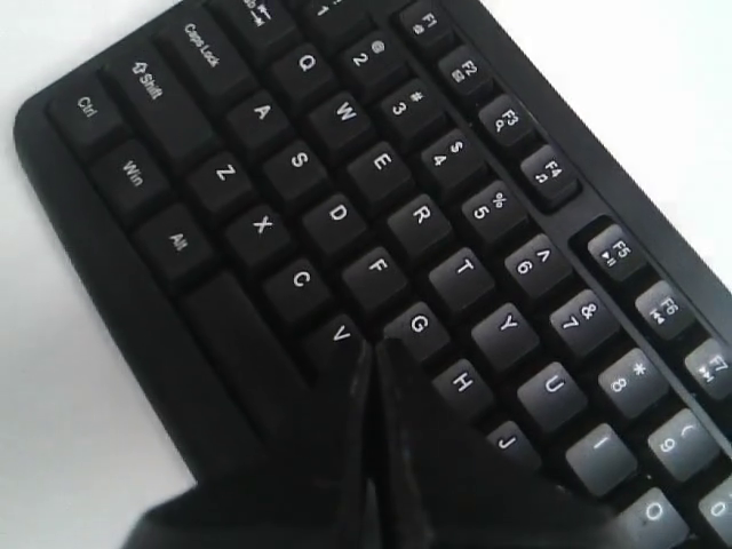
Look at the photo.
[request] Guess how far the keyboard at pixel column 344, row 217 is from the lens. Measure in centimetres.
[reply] 15.6
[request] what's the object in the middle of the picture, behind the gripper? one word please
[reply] keyboard
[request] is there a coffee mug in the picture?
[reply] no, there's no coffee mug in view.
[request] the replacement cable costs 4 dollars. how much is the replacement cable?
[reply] 4 dollars
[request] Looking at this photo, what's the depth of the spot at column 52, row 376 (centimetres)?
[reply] 16.4
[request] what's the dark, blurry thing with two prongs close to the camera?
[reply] the robot's gripper
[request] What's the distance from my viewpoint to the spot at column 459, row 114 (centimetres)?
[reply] 16.5
